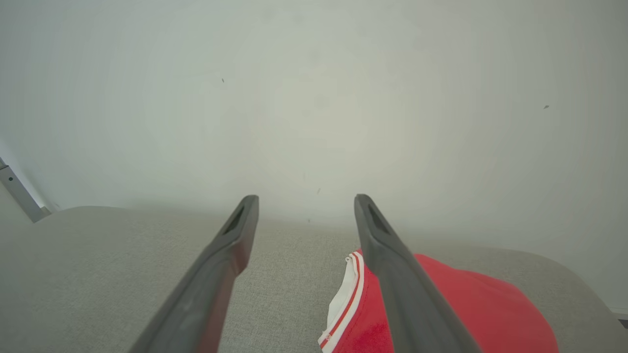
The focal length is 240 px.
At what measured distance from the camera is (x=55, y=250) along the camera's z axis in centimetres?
41.4

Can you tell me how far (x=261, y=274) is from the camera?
1.127ft

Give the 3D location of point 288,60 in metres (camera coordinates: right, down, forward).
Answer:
(-0.040, -0.201, 0.417)

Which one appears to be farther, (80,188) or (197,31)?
(80,188)

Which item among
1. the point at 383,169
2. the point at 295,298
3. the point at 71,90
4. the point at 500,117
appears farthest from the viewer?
the point at 71,90

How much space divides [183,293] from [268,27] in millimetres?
437

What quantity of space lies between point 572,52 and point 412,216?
353 mm

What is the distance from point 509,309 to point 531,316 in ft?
0.077

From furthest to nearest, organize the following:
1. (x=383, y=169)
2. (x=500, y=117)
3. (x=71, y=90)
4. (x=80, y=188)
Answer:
(x=80, y=188) > (x=71, y=90) > (x=383, y=169) > (x=500, y=117)

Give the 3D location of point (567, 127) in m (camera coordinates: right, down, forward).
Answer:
(0.394, -0.076, 0.353)

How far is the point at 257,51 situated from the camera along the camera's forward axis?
1.390 feet

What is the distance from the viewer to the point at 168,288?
327 mm

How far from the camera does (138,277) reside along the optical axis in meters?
0.346

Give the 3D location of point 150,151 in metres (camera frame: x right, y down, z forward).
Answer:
(-0.412, -0.066, 0.616)

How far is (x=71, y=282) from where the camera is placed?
1.133 feet

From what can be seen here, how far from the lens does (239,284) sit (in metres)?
0.329

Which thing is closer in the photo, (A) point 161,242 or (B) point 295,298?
(B) point 295,298

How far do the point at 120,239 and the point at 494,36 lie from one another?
680 millimetres

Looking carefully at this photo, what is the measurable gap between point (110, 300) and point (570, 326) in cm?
58.5

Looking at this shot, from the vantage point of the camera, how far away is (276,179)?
55.0 cm

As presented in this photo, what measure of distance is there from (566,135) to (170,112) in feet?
2.432

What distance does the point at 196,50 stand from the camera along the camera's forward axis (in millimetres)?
453
